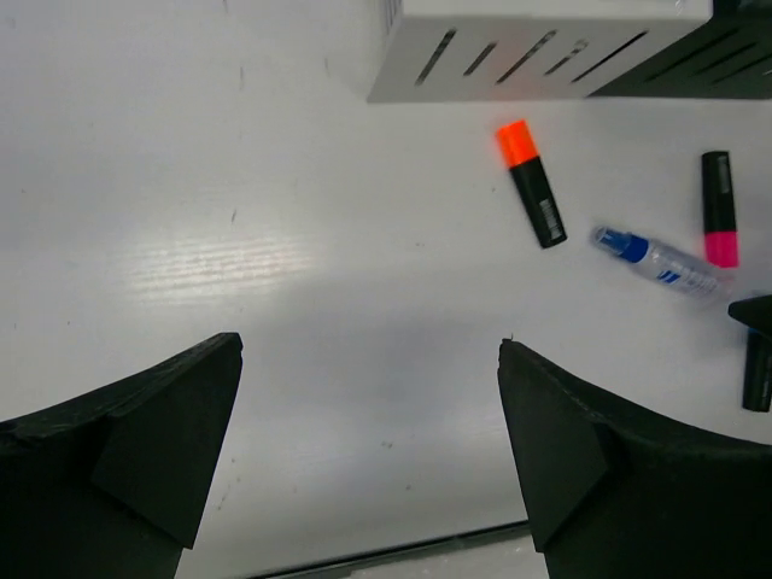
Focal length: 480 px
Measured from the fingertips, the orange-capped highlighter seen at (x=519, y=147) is 285 mm away.
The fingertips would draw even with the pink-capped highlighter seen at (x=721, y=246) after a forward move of 217 mm.
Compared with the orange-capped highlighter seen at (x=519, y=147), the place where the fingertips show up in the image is lower.
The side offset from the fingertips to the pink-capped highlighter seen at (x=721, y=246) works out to 302 mm right.
